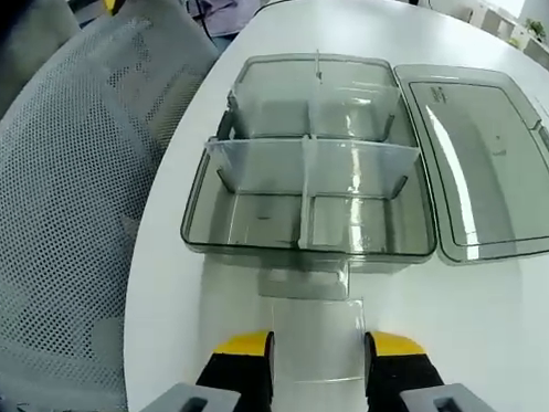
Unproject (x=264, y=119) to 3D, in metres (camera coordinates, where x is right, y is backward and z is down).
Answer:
(-0.010, -0.195, -0.076)

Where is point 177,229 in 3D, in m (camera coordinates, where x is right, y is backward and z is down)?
(-0.072, -0.161, 0.015)

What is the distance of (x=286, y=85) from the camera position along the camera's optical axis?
18.9 cm

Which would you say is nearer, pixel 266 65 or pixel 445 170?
pixel 445 170

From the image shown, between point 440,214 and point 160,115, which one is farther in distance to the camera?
point 160,115

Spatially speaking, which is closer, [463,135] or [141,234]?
[463,135]

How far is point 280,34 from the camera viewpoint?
297 millimetres

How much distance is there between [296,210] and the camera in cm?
15.1

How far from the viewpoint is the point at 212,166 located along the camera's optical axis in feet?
0.424

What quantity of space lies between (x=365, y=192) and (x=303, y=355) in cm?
10.8

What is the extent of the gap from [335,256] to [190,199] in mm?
73

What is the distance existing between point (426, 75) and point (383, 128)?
0.227 feet

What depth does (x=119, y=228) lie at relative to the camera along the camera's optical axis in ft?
0.597

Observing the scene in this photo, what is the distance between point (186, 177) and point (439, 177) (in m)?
0.182

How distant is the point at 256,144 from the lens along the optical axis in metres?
0.114

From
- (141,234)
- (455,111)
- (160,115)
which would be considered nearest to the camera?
(455,111)

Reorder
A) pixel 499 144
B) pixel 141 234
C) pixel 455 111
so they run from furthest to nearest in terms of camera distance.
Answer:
pixel 141 234, pixel 455 111, pixel 499 144

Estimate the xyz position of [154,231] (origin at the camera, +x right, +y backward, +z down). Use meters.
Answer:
(-0.095, -0.165, 0.017)

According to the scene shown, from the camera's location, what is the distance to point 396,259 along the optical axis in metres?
0.085

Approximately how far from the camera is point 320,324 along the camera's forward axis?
116 mm

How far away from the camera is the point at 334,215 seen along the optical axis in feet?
0.476

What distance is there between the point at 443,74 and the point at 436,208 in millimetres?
138

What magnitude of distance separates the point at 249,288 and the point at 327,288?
4.7 cm
